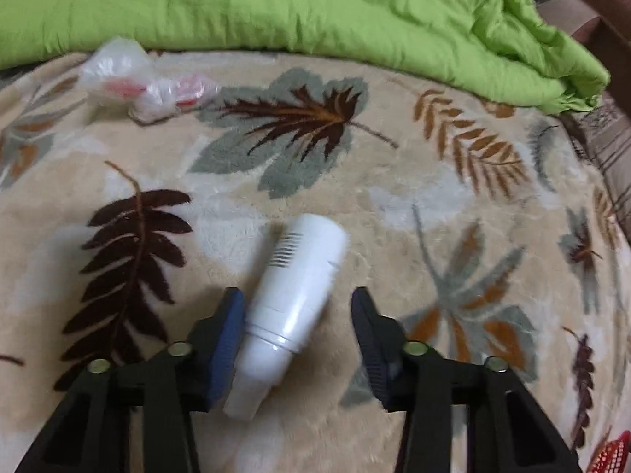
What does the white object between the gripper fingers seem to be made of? It seems to be made of smooth, hard plastic.
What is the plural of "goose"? Geese
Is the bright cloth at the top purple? No, it's lime green.
need width of the white plastic bottle at (288, 311)
(in mm) Probably around 27 millimetres.
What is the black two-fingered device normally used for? It is a gripper, normally used for grasping and picking things up.
